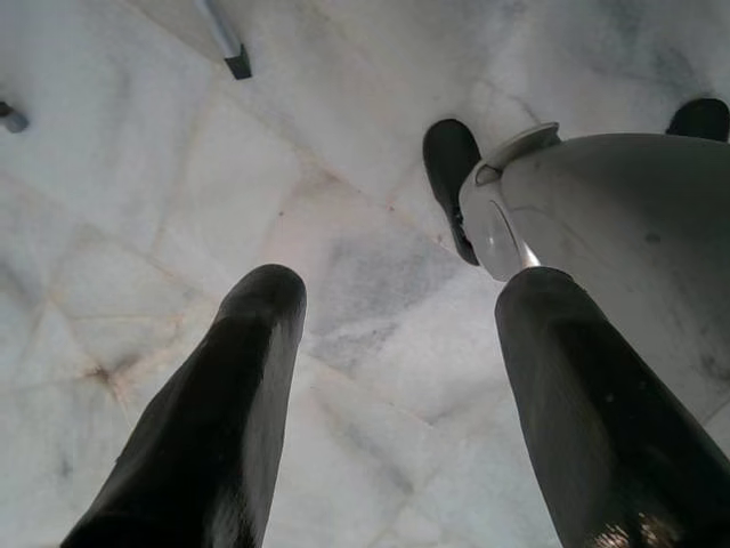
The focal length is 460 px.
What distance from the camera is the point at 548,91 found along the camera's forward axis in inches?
21.80

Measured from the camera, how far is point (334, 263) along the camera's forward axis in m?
0.636

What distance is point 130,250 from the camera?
64.5cm

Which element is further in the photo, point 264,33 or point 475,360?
point 475,360

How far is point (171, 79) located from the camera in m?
0.568

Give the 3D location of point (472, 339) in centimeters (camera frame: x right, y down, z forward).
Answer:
(15.5, 9.2, 65.2)

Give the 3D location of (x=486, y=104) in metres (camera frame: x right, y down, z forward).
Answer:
(0.151, -0.212, 0.562)

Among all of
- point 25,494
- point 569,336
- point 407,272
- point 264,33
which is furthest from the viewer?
point 25,494

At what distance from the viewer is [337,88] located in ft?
1.849

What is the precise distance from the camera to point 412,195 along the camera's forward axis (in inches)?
23.65

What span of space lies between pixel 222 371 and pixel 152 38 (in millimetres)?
626

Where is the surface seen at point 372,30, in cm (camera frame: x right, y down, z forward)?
(0.9, -29.4, 54.2)

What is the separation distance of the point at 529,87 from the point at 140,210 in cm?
53.5

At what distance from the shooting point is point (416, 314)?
0.649m

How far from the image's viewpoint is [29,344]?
2.313ft

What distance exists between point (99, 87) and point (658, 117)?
2.314 feet

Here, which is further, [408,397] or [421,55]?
[408,397]

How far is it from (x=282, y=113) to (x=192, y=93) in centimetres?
11.7

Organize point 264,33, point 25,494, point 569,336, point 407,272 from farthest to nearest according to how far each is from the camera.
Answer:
point 25,494
point 407,272
point 264,33
point 569,336

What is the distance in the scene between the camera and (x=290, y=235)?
62.7cm

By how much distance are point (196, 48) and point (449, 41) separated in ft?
1.014

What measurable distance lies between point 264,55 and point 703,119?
0.545m

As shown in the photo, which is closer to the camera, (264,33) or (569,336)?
(569,336)
